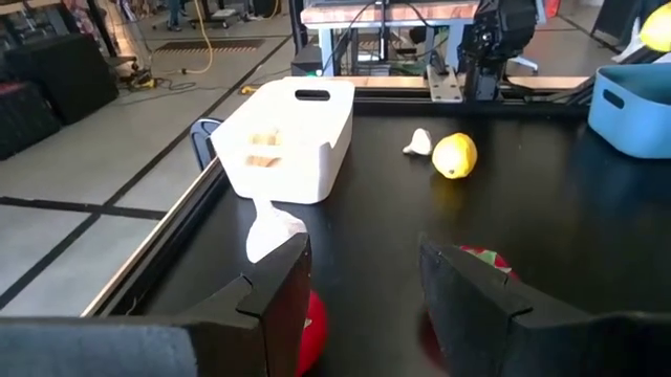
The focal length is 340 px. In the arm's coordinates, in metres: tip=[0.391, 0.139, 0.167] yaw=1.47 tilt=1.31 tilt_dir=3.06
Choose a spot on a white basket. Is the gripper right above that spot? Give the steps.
White basket: pixel (312, 120)
Spot straight below the gripper: below the image
Gap right in the image ≈ -0.063 m
Gap up in the image ≈ 0.424 m
Image right, in the arm's axes = (cos(yaw), sin(yaw)) = (cos(1.47), sin(1.47)) = (0.101, 0.995)
Image up, in the arm's axes = (-sin(yaw), cos(yaw)) = (-0.995, 0.101)
Move = gap right · image right + gap up · image up = -0.063 · (0.101, 0.995) + 0.424 · (-0.995, 0.101) = (-0.428, -0.020) m
Goal = tip + move = (0.391, 0.139) + (-0.428, -0.020) = (-0.037, 0.119) m
Distance to move = √((-0.428)² + (-0.020)²) = 0.428 m
Lined up (within 0.02 m)? 0.428 ≥ 0.02, so no
